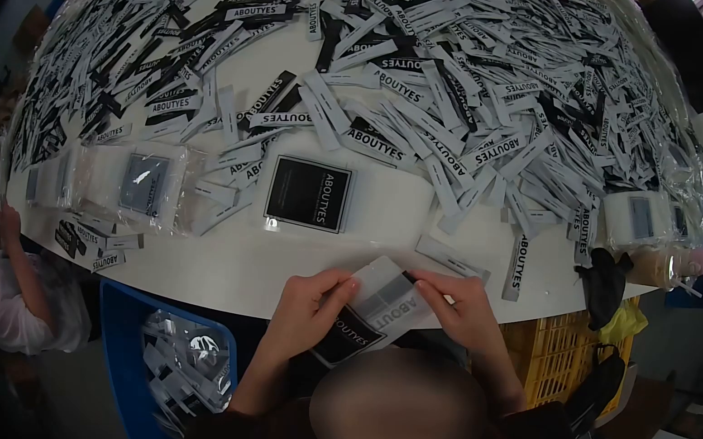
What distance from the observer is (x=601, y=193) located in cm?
35.7

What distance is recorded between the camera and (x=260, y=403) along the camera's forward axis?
267mm

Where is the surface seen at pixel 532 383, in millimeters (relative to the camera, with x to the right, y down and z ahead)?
(368, 358, 417)

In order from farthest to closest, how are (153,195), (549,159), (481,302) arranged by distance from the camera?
(549,159)
(153,195)
(481,302)

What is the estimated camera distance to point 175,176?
1.095ft

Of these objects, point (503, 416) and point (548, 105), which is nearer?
point (503, 416)

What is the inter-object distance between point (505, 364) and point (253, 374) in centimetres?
29.3

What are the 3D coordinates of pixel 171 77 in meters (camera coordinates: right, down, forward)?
(-0.347, -0.255, 0.389)

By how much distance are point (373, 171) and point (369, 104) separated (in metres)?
0.110

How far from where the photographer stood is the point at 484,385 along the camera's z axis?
0.268 meters

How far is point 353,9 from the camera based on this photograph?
0.386 m

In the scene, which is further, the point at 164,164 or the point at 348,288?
the point at 164,164

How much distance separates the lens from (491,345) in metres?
0.251

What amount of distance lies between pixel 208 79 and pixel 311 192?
0.288 m

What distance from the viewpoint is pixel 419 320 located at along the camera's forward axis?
29.8 cm

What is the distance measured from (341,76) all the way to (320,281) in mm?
310

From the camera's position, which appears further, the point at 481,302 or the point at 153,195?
the point at 153,195

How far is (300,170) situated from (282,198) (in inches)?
1.78

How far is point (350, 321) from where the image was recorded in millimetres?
304

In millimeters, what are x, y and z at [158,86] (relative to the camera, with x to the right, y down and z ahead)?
(-383, -245, 393)

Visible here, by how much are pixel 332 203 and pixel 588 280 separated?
467 millimetres

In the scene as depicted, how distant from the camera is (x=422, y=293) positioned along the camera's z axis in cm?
27.8

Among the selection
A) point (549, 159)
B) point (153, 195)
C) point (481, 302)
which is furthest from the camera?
point (549, 159)
